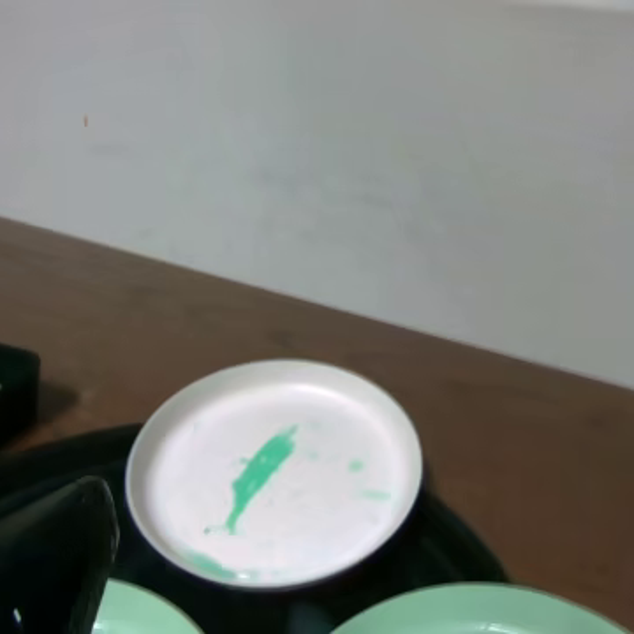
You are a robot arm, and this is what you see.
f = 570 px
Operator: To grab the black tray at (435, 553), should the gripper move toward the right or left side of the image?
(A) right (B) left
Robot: A
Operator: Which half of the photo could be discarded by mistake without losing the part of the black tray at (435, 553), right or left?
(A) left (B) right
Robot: A
